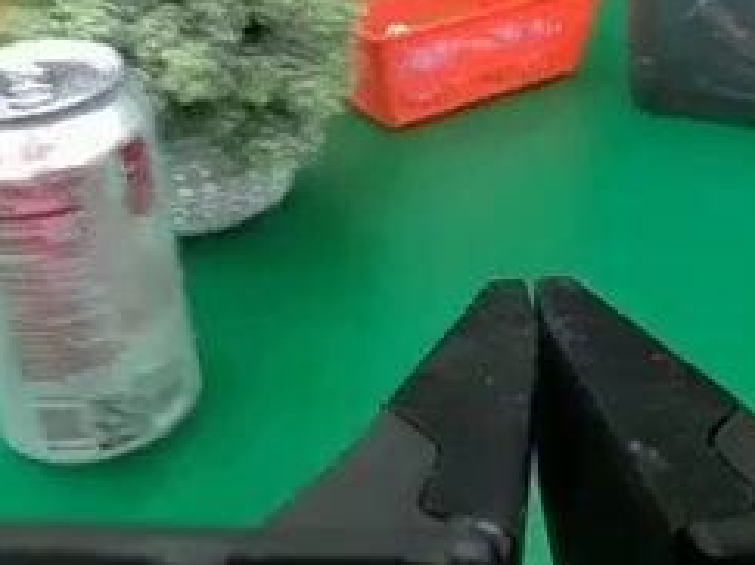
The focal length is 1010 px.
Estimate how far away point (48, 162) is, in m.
0.27
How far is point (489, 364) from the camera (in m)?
0.08
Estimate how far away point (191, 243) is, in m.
0.43
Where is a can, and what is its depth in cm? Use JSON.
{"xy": [38, 150], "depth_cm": 26.6}
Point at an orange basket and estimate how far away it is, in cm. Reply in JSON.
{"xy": [523, 13], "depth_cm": 52.8}
